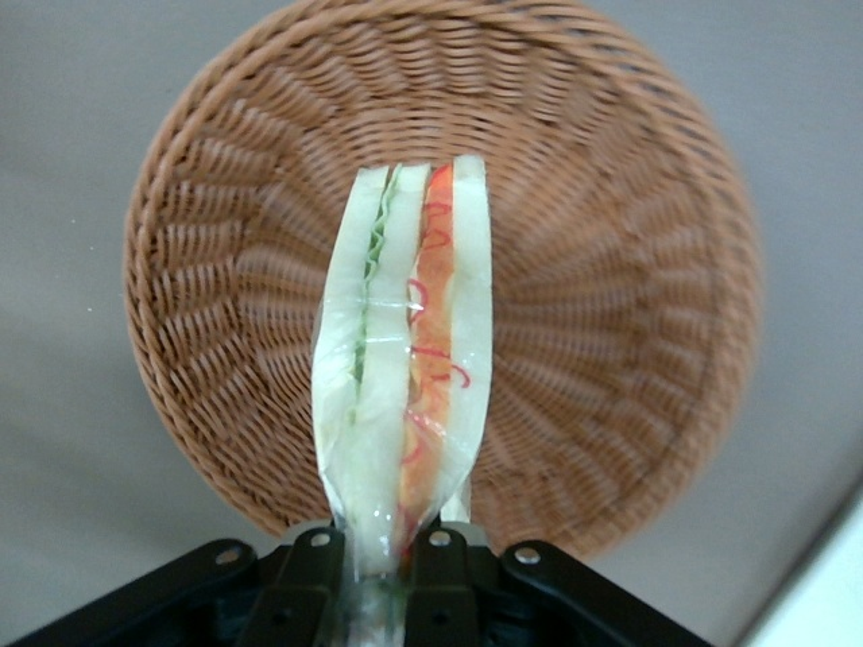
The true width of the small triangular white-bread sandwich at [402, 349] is 2 inches.
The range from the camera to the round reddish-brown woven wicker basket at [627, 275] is 10 inches.
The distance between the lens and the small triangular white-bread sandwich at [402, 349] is 6 inches.
